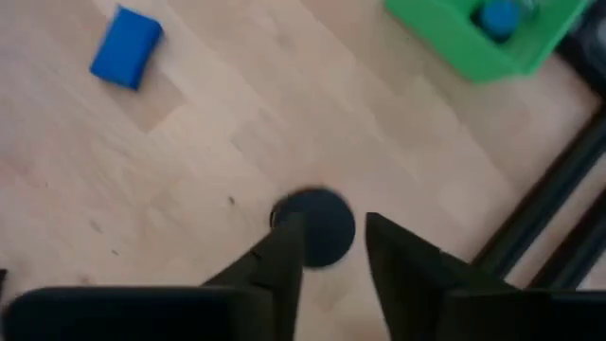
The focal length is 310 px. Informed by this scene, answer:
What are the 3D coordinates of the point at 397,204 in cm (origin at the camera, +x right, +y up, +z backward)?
(8.4, -3.0, -27.9)

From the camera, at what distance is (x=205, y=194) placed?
0.26 meters

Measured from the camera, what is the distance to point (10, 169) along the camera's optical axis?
9.84 inches

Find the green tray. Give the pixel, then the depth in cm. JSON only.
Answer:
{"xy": [478, 43], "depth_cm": 24.7}

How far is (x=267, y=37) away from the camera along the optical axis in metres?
0.29

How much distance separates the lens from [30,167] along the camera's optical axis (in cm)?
25.2

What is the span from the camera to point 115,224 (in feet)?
0.83

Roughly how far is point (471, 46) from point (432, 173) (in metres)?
0.11

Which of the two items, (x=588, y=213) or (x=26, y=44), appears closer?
(x=26, y=44)

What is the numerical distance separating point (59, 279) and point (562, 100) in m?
0.49

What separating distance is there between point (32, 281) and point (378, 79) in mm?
341

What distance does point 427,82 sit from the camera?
0.972 feet

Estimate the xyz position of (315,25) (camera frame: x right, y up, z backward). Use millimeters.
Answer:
(11, 140, -292)

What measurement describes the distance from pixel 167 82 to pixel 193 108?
0.03 metres

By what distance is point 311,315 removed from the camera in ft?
0.85

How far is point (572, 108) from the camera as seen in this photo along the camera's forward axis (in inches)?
12.14

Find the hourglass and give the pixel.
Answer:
(312,225)
